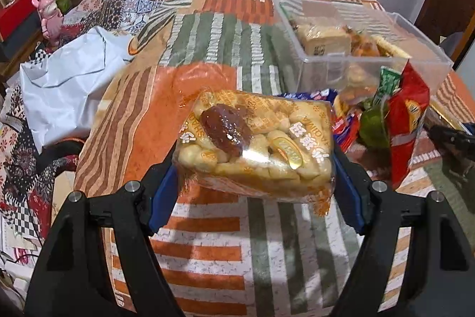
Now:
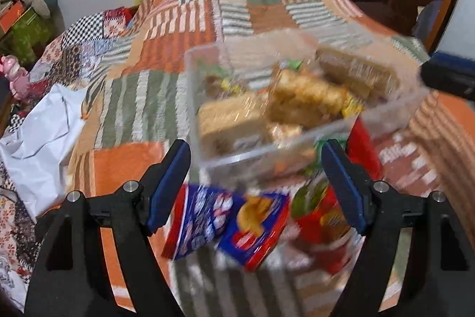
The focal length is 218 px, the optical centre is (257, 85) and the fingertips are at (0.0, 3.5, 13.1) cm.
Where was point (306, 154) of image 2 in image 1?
[368, 88]
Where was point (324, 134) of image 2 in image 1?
[387, 67]
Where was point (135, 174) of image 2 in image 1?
[208, 88]
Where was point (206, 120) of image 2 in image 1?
[309, 32]
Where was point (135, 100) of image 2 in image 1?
[211, 31]
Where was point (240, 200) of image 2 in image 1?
[335, 91]
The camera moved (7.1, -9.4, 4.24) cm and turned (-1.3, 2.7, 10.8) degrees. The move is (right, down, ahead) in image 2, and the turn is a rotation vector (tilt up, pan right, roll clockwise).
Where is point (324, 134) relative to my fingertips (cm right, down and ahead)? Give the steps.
Match in image 1: (387, 67)
Lens distortion: too large to triangulate
Estimated depth ≈ 16.9 cm
Right of the camera ≈ 5.5 cm
Down from the camera ≈ 4.0 cm
From the fingertips = (right, down, depth) − fingertips = (5.5, 4.0, 16.9) − (0.0, 3.5, 13.1) = (5.5, 0.5, 3.8) cm
Between the fingers? no
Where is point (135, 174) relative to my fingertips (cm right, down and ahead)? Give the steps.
Match in image 1: (208, 88)
Lens distortion: too large to triangulate
Estimated depth ≈ 20.9 cm
Right of the camera ≈ -14.2 cm
Down from the camera ≈ 10.4 cm
From the fingertips = (right, down, depth) − fingertips = (-14.2, 10.4, 20.9) − (0.0, 3.5, 13.1) = (-14.2, 6.9, 7.8) cm
Between the fingers? no
